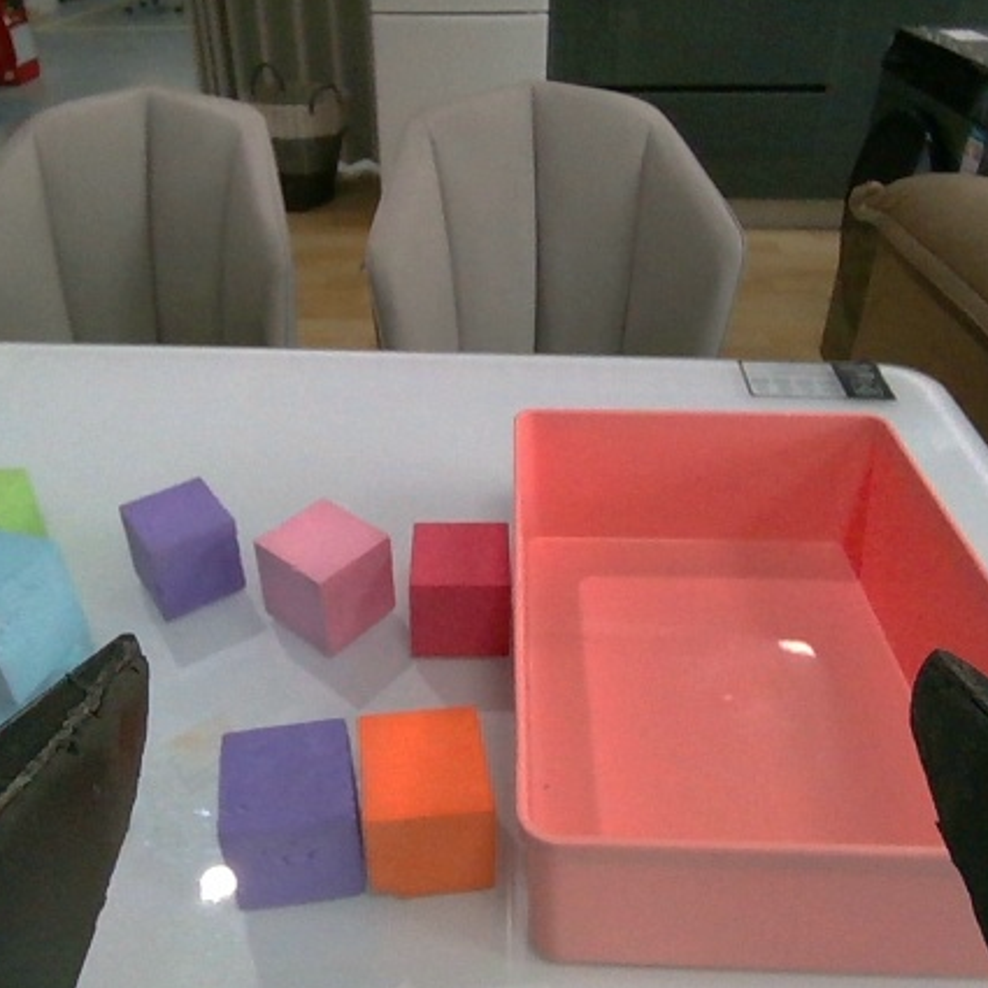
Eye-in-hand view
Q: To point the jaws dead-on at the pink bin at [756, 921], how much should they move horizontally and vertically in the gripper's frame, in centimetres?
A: 11.7 to the right, 28.4 down
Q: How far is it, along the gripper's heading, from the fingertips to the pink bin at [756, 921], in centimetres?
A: 16.0
